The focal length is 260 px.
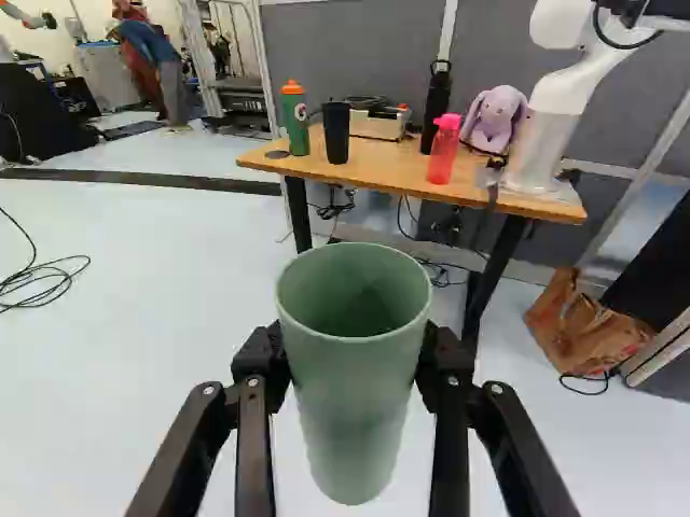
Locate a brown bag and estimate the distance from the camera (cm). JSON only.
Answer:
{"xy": [584, 329], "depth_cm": 91.6}

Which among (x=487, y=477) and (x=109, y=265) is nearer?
(x=487, y=477)

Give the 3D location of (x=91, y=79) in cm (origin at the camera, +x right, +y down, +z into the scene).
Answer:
(-451.8, -325.9, 419.4)

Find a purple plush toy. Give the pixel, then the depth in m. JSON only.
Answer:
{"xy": [496, 117], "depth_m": 0.827}

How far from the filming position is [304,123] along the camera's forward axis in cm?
82.2

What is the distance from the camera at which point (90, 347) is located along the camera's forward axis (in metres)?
1.030

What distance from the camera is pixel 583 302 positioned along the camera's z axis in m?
0.927

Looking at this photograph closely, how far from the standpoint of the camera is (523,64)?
90.3 centimetres

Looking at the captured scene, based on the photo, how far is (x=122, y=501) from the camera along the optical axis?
26.50 inches

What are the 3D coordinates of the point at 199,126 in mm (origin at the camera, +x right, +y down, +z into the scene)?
(-2334, -2152, 3842)

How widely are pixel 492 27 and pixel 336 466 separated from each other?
4.255ft

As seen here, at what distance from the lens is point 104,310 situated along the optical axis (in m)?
1.177

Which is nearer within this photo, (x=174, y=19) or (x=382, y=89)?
(x=382, y=89)

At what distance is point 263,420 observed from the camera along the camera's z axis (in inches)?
4.07

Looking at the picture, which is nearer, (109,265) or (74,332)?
(74,332)

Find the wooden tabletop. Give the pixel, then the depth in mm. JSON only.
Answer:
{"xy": [421, 186], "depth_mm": 703}

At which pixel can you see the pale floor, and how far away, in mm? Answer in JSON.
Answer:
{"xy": [140, 357], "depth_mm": 998}

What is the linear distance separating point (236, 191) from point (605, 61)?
2.233 meters

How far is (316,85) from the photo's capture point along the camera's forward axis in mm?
1185

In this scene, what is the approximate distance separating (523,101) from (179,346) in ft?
5.001

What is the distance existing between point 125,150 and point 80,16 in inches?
130.97

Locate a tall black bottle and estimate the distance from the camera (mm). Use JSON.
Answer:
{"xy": [437, 99], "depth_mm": 794}
